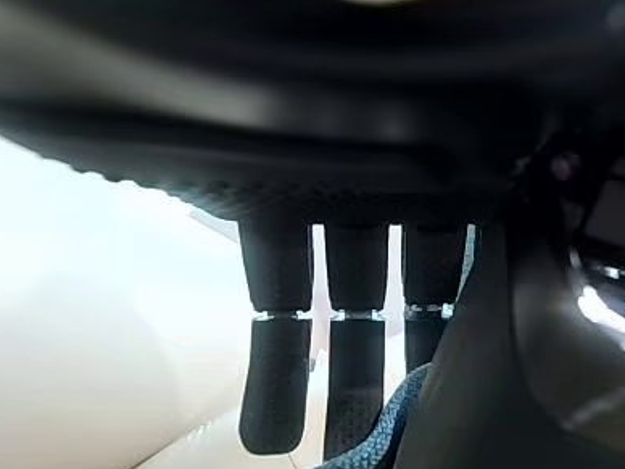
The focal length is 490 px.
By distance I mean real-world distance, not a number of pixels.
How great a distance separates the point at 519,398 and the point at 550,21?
0.143 feet

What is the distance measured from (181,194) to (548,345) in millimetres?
58

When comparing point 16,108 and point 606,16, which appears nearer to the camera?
point 606,16

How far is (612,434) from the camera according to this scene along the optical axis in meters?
0.051

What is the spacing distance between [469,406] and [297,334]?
0.079m

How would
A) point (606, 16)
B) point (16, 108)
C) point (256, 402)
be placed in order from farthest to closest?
point (256, 402) > point (16, 108) > point (606, 16)

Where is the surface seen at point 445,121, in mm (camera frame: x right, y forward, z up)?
(17, 61, 14)

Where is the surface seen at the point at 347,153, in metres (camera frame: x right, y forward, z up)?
(0.005, 0.066, 0.011)

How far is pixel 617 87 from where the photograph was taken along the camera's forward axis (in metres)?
0.053

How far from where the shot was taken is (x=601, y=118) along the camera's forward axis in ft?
0.184

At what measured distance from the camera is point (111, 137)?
0.222 feet

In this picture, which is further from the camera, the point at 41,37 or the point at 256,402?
the point at 256,402

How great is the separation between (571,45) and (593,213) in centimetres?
2.1

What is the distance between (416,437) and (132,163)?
0.058 m

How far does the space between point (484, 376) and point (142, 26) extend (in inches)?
2.21

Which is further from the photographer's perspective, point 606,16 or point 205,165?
point 205,165

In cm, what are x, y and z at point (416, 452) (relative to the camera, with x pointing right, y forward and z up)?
(1.7, 7.6, -3.6)

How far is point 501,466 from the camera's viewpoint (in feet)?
0.200

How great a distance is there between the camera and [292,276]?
132mm

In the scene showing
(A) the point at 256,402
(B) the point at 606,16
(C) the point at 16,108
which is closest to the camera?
(B) the point at 606,16

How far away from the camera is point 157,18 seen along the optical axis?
5.5cm

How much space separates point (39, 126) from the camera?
0.069 metres

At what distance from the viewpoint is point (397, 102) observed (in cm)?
5.9
